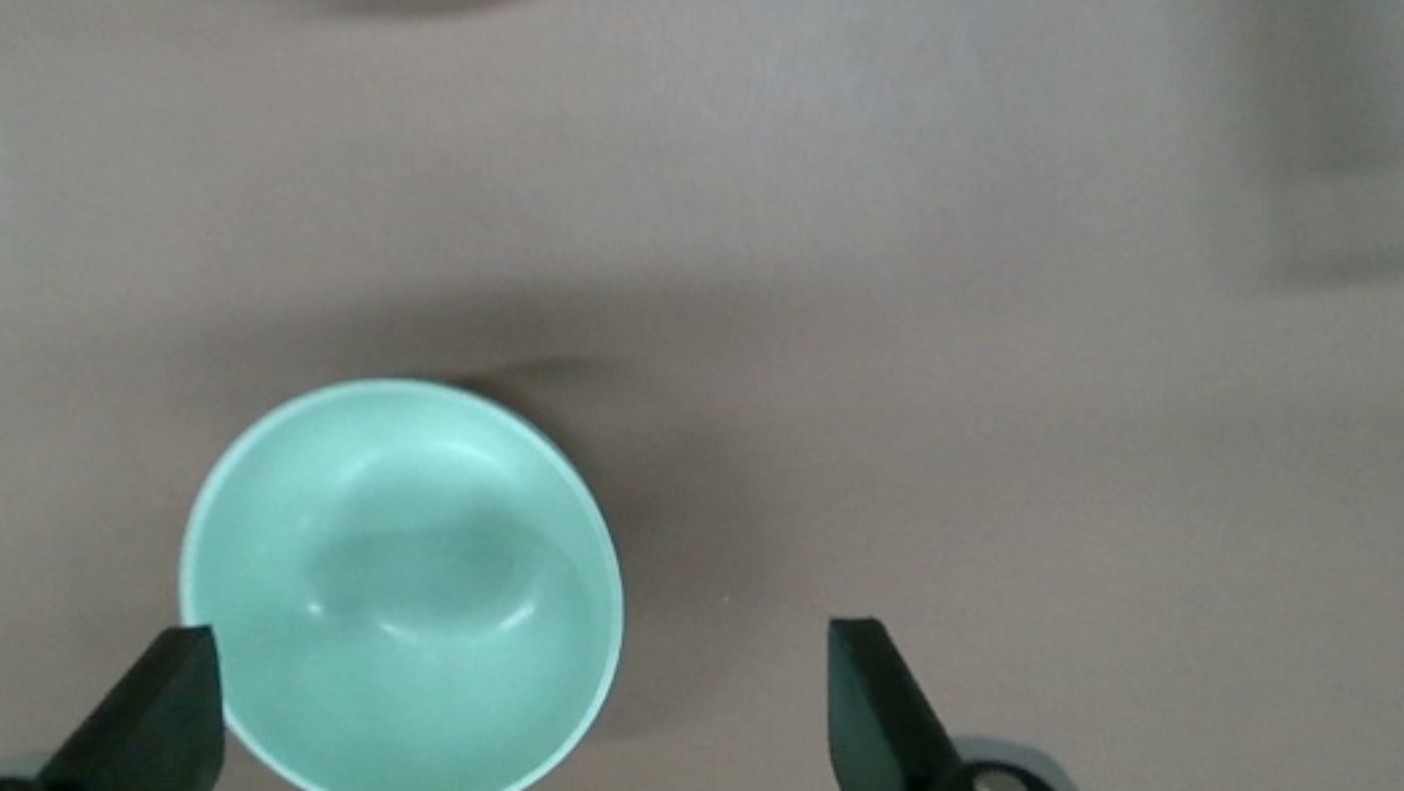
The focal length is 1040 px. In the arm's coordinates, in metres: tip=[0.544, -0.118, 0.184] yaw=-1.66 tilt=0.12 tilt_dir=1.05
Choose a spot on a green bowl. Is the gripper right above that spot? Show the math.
Green bowl: at (400, 561)
Going straight down, the gripper lands at: (616, 406)
Gap right in the image ≈ -0.073 m
Gap up in the image ≈ -0.053 m
Image right, in the arm's axes = (cos(yaw), sin(yaw)) = (cos(-1.66), sin(-1.66)) = (-0.089, -0.996)
Image up, in the arm's axes = (-sin(yaw), cos(yaw)) = (0.996, -0.089)
Move = gap right × image right + gap up × image up = -0.073 × (-0.089, -0.996) + (-0.053) × (0.996, -0.089) = (-0.046, 0.077) m
Target = tip + move = (0.544, -0.118) + (-0.046, 0.077) = (0.498, -0.041) m
Length of the move = √((-0.046)² + 0.077²) = 0.090 m
Lined up (within 0.02 m)? 0.090 ≥ 0.02, so no
